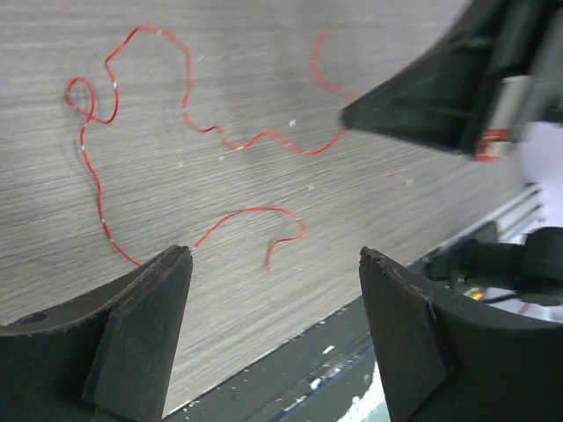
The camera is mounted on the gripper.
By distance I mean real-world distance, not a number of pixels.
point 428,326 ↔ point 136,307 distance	7.5 centimeters
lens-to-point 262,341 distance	29.6 centimeters
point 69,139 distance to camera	21.3 centimeters
